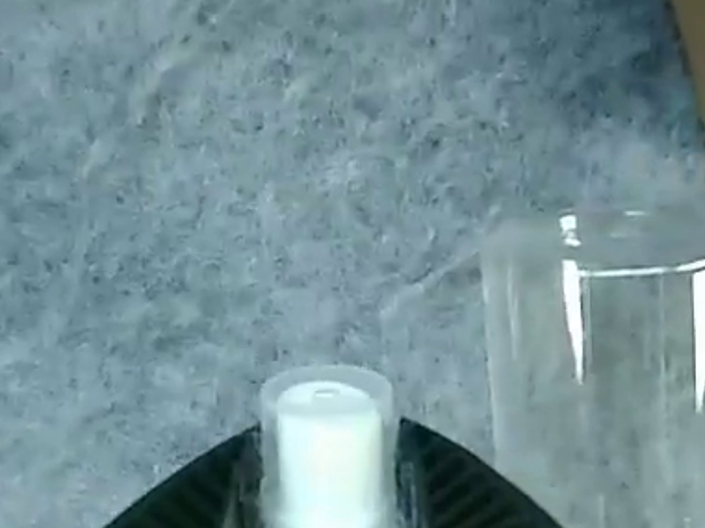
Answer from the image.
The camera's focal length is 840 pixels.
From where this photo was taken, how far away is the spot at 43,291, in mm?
144 millimeters

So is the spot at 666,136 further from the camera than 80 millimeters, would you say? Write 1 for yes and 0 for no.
1

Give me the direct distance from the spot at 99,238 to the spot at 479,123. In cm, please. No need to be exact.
7 centimeters

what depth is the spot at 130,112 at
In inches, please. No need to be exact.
5 inches

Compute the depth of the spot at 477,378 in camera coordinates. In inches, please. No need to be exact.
6 inches

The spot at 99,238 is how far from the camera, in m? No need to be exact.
0.14 meters

